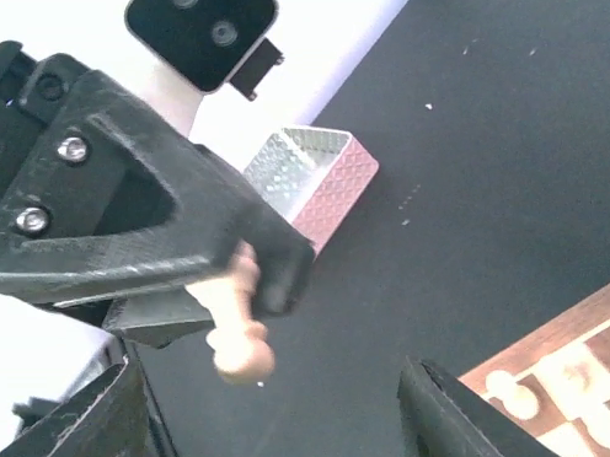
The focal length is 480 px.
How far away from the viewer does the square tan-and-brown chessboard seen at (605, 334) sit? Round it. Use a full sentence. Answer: The distance between the lens and the square tan-and-brown chessboard is 10 inches.
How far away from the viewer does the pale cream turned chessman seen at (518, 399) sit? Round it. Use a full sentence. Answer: The distance between the lens and the pale cream turned chessman seen at (518, 399) is 10 inches.
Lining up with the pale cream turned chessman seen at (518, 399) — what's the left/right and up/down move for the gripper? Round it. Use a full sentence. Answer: Depth aside, aligning with the pale cream turned chessman seen at (518, 399) needs a move of 5 inches right and 5 inches down.
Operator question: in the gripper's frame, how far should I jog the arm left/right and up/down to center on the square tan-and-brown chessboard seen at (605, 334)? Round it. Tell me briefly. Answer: Move the gripper 7 inches right and 4 inches down.
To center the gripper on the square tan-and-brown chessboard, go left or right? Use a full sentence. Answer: The side of the gripper that the square tan-and-brown chessboard is on is the right.
